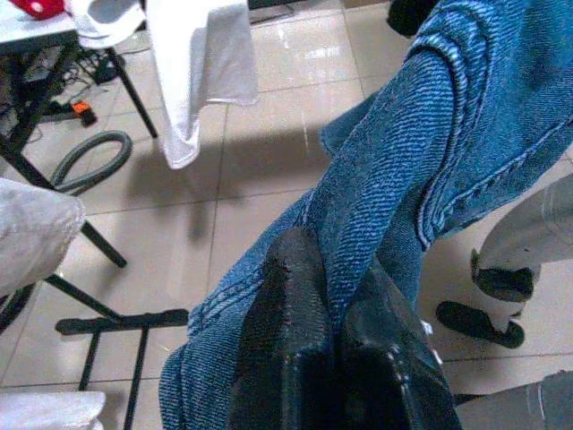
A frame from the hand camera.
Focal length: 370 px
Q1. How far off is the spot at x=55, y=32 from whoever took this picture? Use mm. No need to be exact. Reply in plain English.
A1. 496 mm.

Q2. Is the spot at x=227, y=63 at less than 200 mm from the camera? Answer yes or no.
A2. No

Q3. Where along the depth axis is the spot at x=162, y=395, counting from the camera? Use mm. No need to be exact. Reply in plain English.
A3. It's roughly 99 mm from the lens.

